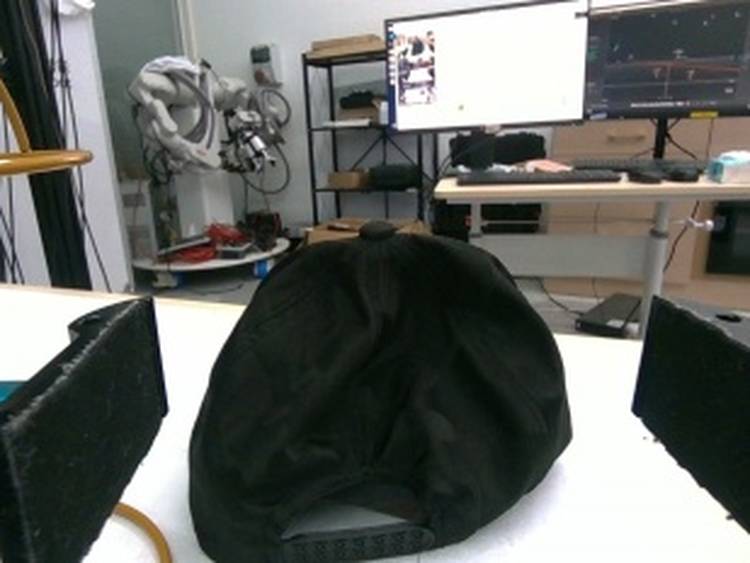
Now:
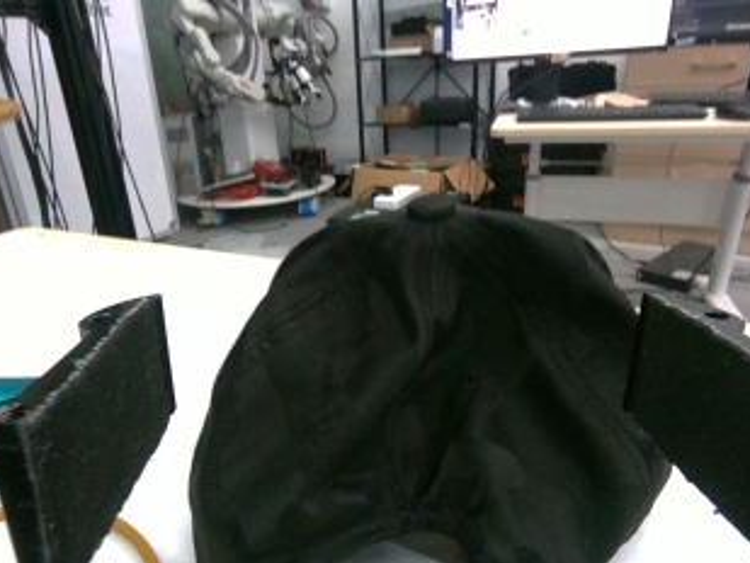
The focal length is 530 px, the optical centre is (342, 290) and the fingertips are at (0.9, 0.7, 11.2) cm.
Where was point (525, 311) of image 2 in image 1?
[450, 309]
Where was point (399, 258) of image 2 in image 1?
[354, 266]
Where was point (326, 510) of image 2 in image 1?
[305, 459]
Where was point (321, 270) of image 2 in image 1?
[295, 279]
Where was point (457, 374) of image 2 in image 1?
[402, 362]
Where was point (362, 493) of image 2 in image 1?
[332, 450]
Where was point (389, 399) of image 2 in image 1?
[351, 369]
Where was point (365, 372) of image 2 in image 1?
[331, 351]
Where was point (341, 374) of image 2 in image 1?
[312, 355]
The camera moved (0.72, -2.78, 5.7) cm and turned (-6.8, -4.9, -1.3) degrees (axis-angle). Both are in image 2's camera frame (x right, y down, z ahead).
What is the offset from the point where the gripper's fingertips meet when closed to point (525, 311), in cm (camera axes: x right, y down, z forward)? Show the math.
Same point in image 1: (450, 309)
Lens distortion: small
With the camera's turn undone = (450, 309) rotated by (6.8, 4.9, 1.3) degrees = (499, 249)
Shift in y = 249 − 311 = -62 px
Pixels from centre = 249 − 290 = -41 px
Depth = (focal length × move down − pixels from centre × move ahead) ÷ shift = (530 × (-2.78) − (-41) × 5.7) ÷ (-62) = (-1473.4 − (-233.7)) ÷ (-62) = -1239.7 ÷ (-62) = 20.0 cm
Right of the camera = (x − centre x) × depth ÷ focal length = (525 − 342) × 20.0 ÷ 530 = 6.9 cm
Down from the camera = (y − centre y) × depth ÷ focal length = (311 − 290) × 20.0 ÷ 530 = 0.8 cm
From the fingertips = (right, down, depth) − fingertips = (6.9, 0.8, 20.0) − (0.9, 0.7, 11.2) = (6.0, 0.1, 8.8) cm
Is that point where the fingertips would close? no
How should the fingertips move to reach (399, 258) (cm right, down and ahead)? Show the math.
Same point in image 1: (354, 266)
Lens distortion: small
With the camera's turn undone = (354, 266) rotated by (6.8, 4.9, 1.3) degrees = (401, 203)
Shift in y = 203 − 258 = -55 px
Pixels from centre = 203 − 290 = -87 px
Depth = (focal length × move down − pixels from centre × move ahead) ÷ shift = (530 × (-2.78) − (-87) × 5.7) ÷ (-55) = (-1473.4 − (-495.9)) ÷ (-55) = -977.5 ÷ (-55) = 17.8 cm
Right of the camera = (x − centre x) × depth ÷ focal length = (399 − 342) × 17.8 ÷ 530 = 1.9 cm
Down from the camera = (y − centre y) × depth ÷ focal length = (258 − 290) × 17.8 ÷ 530 = -1.1 cm
From the fingertips = (right, down, depth) − fingertips = (1.9, -1.1, 17.8) − (0.9, 0.7, 11.2) = (1.0, -1.8, 6.6) cm
Is that point where the fingertips would close? no
